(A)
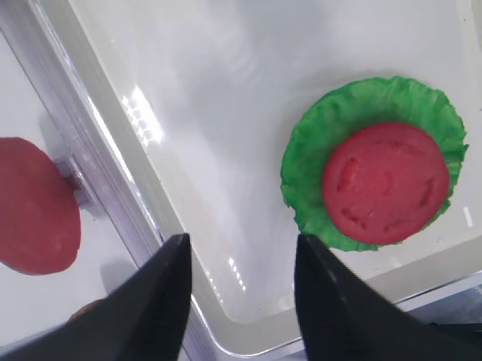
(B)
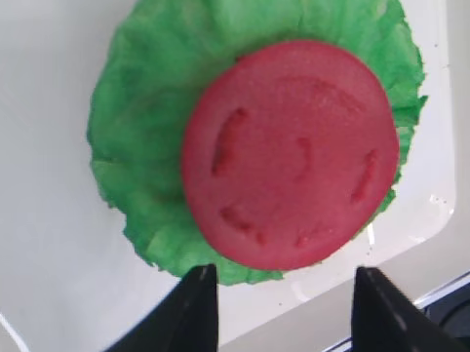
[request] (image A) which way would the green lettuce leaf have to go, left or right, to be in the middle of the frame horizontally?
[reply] Left
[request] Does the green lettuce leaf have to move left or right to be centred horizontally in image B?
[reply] Right
